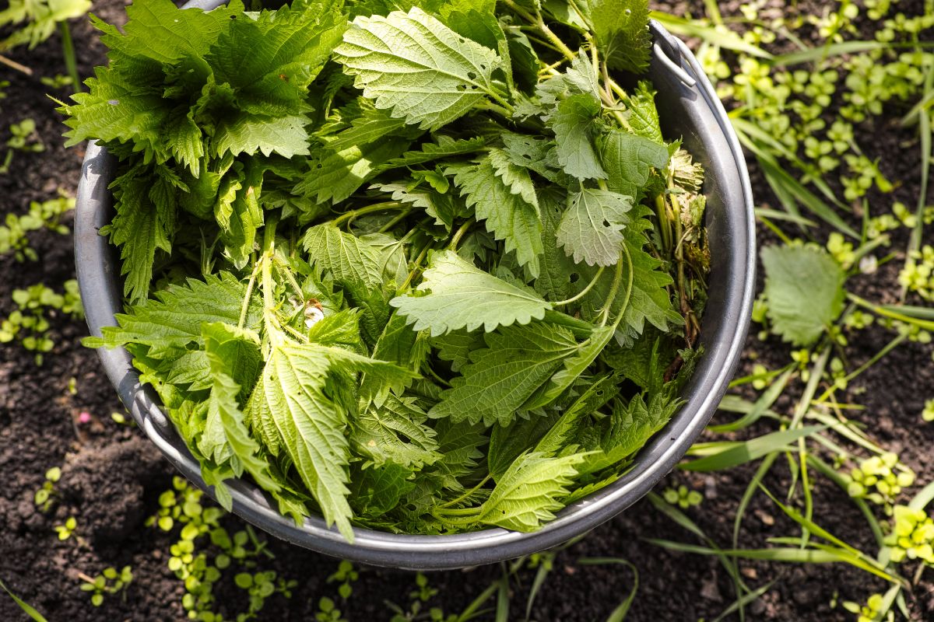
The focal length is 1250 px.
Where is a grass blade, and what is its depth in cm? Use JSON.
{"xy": [749, 449], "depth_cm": 63.9}
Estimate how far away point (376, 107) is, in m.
0.488
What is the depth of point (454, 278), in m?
0.485
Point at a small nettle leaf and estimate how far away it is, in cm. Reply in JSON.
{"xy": [180, 315], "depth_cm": 48.4}
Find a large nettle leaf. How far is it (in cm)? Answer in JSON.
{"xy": [314, 417], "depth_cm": 46.5}
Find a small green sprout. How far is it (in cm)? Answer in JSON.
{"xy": [879, 480], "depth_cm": 65.3}
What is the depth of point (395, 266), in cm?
50.5
